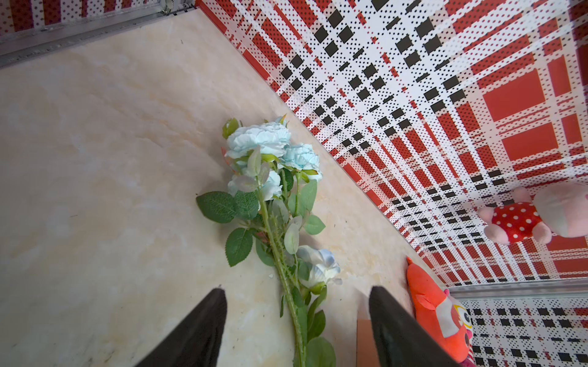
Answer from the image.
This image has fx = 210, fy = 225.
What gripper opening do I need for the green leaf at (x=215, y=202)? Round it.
0.04 m
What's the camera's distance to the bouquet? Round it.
0.26 m
